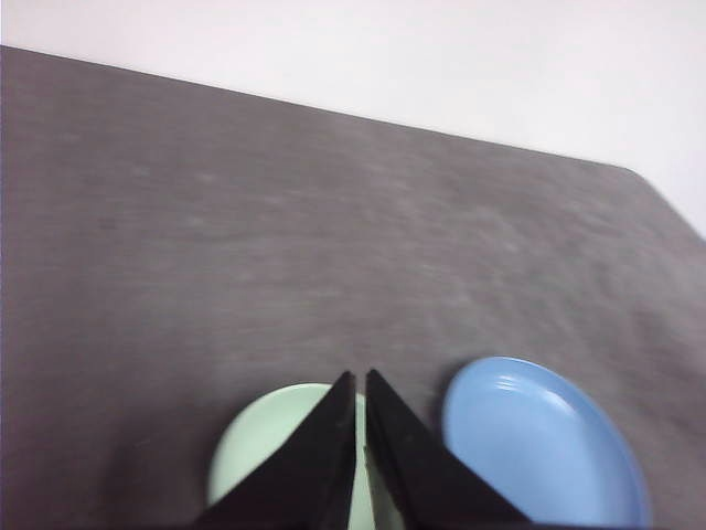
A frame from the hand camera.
Please find the distance between the plate near <542, 448> and the gripper's fingertips. Report lengths in cm.
Answer: 40.5 cm
